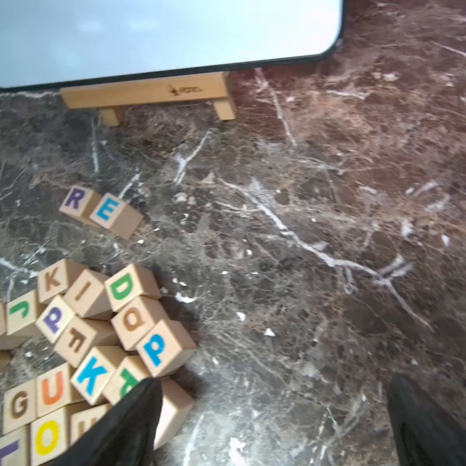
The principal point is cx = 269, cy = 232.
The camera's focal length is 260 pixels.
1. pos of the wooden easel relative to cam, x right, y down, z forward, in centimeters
(-17.2, -14.1, 27.9)
